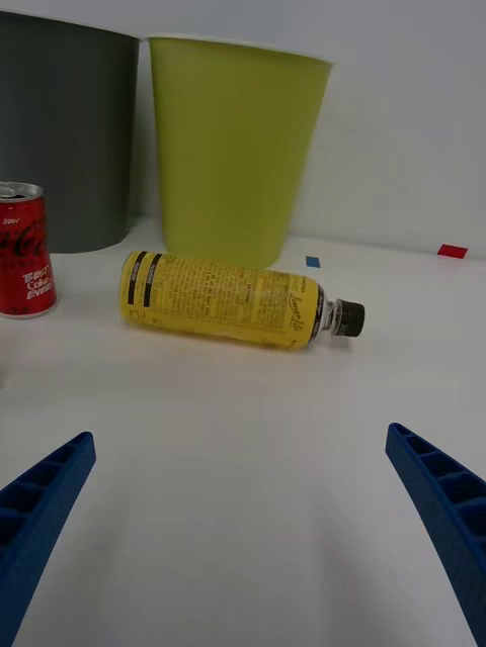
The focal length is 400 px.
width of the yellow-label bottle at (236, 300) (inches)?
2.5 inches

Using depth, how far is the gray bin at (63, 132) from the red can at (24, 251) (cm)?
15.8 centimetres

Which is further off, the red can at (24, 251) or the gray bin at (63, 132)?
the gray bin

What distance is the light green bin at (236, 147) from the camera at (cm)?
40.3 centimetres

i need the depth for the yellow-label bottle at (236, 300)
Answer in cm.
31.9 centimetres

